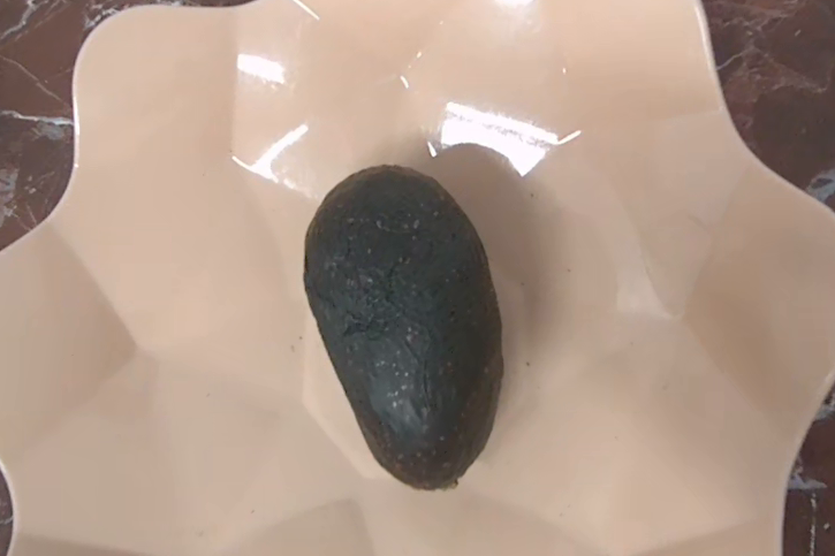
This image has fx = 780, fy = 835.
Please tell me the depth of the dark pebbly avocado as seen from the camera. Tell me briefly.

Roughly 220 millimeters from the viewpoint.

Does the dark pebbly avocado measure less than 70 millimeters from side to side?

yep

